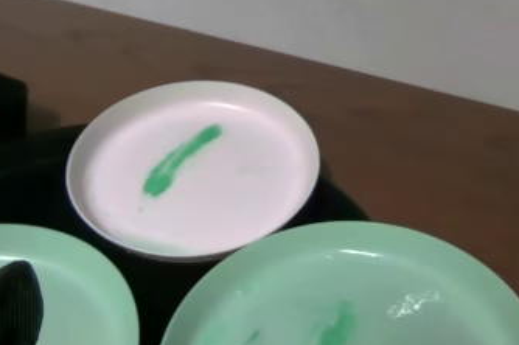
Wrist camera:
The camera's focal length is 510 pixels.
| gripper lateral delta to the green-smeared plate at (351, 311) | right: 41 mm |
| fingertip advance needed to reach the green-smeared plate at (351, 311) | 148 mm |
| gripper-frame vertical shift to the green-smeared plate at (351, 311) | down: 151 mm |
